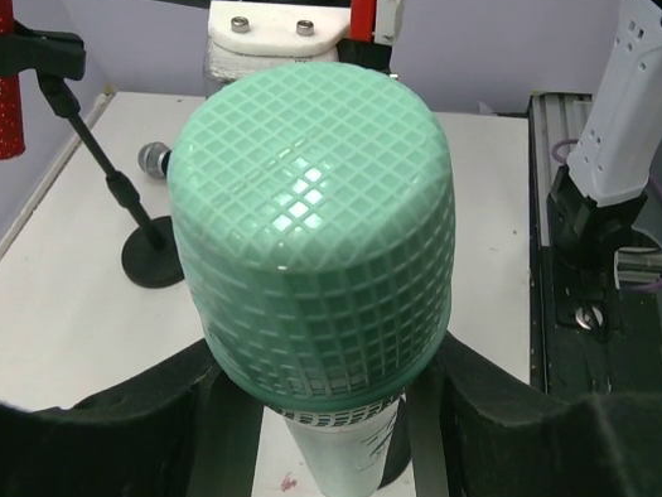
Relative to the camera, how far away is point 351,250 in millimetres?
60

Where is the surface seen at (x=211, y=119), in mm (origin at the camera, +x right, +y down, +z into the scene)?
(-17, -18, 70)

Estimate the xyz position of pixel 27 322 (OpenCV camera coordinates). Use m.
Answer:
(-0.381, 0.093, 0.636)

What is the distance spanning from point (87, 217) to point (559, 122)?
0.71 metres

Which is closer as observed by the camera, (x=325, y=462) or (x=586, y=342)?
(x=325, y=462)

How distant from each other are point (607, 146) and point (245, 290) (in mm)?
443

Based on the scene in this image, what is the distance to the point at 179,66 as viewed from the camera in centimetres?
86.1

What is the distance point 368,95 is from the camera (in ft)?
0.24

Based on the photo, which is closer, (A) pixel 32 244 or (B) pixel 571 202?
(B) pixel 571 202

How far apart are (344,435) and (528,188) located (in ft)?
2.06

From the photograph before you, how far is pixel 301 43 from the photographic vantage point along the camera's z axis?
0.478ft

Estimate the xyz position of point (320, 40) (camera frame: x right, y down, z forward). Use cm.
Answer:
(-0.3, -6.2, 14.8)

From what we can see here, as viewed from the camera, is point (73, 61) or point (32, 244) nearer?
point (73, 61)

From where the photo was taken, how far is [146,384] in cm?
8.6

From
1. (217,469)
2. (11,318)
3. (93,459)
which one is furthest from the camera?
(11,318)

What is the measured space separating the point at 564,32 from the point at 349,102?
29.33 inches

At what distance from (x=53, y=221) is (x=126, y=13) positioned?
348 mm

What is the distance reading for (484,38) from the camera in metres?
0.71

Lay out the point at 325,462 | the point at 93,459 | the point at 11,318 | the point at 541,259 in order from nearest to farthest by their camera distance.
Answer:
the point at 93,459
the point at 325,462
the point at 541,259
the point at 11,318

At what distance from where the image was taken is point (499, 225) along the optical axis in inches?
25.12

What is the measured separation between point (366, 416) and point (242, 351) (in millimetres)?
33

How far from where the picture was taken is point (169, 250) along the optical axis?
65.6 cm

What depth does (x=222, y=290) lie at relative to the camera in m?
0.07
